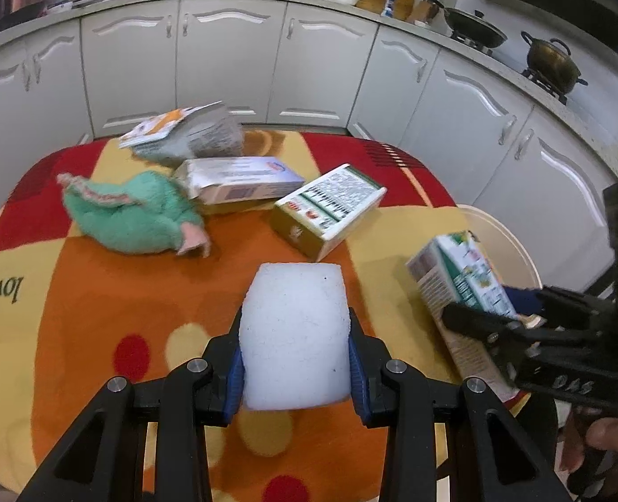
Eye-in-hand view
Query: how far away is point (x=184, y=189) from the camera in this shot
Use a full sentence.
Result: The distance between the camera and point (x=184, y=189) comes out to 16.9 centimeters.
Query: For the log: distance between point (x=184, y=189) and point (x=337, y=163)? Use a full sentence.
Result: The actual distance between point (x=184, y=189) and point (x=337, y=163) is close to 20.0 centimeters.
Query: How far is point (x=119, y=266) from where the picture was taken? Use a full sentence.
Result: Relative to the camera, point (x=119, y=266) sits at a depth of 17.3 centimeters.
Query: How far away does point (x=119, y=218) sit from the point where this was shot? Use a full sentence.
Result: The picture puts point (x=119, y=218) at a depth of 15.1 centimeters.
